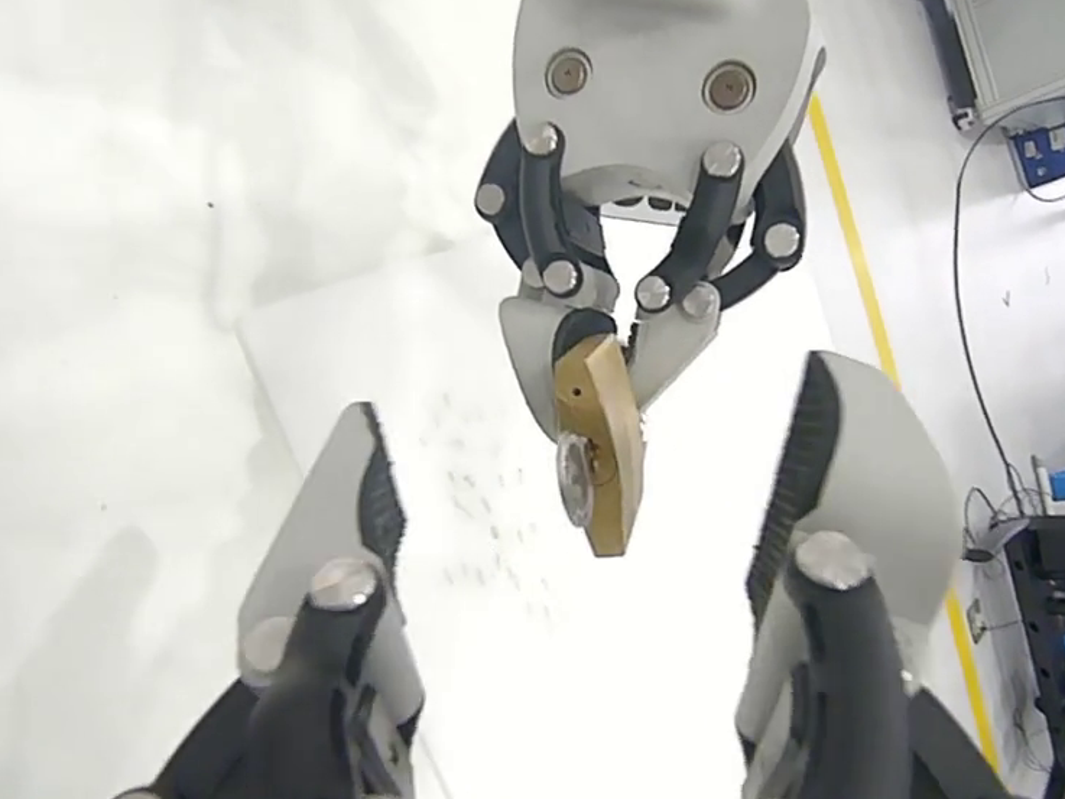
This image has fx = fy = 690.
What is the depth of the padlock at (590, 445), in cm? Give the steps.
True span ≈ 1.9 cm
Opposite edges: (560, 448), (643, 442)
Apparent span = √((643 - 560)² + (448 - 442)²) = 83 px
Distance = focal length · true span / apparent span = 690 · 1.9 / 83 = 15.8 cm
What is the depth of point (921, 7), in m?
2.883
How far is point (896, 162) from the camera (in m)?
2.487
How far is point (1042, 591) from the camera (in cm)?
212.7
